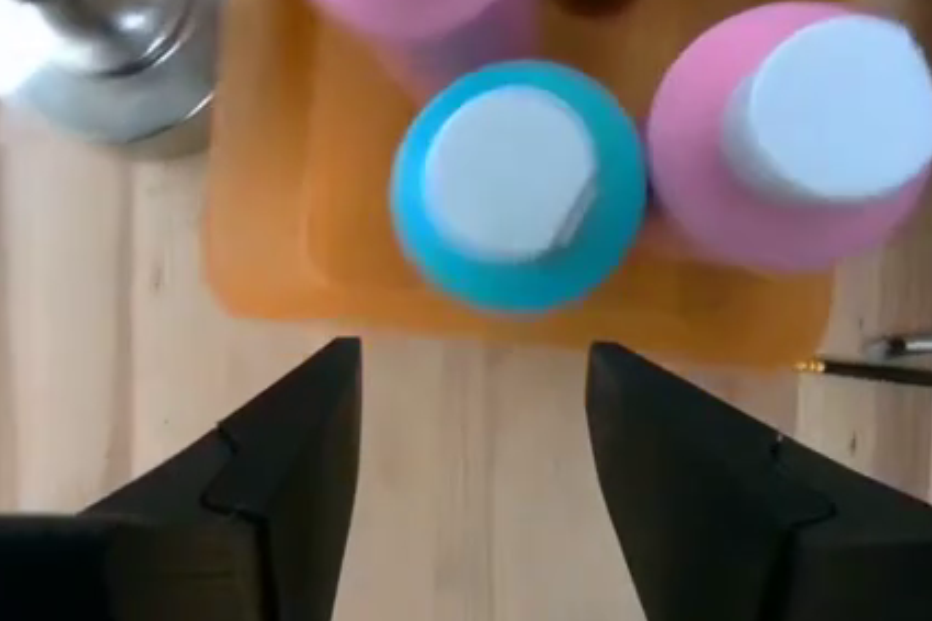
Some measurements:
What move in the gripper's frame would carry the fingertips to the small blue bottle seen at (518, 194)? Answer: 6 mm to the right, 28 mm up, 11 mm forward
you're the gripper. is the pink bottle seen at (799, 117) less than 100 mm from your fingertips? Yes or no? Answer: yes
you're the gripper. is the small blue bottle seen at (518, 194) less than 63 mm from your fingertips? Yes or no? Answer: yes
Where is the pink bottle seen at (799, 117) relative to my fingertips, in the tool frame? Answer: 46 mm to the right, 40 mm up, 8 mm forward
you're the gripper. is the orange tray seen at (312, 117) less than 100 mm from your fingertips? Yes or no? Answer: no
